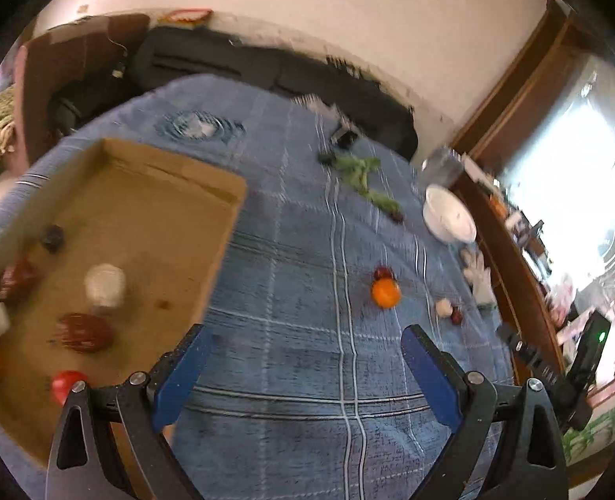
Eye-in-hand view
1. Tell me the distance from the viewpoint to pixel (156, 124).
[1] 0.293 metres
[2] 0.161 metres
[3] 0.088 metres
[1]
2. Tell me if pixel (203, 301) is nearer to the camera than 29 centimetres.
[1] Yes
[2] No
[1]
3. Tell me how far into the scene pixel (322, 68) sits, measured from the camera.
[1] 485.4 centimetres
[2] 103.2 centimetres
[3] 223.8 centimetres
[2]
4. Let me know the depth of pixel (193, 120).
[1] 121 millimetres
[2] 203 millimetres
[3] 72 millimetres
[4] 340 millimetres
[4]
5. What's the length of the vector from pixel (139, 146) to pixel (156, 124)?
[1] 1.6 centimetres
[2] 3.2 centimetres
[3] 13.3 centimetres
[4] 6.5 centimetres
[3]
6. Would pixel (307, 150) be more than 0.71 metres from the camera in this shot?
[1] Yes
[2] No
[2]
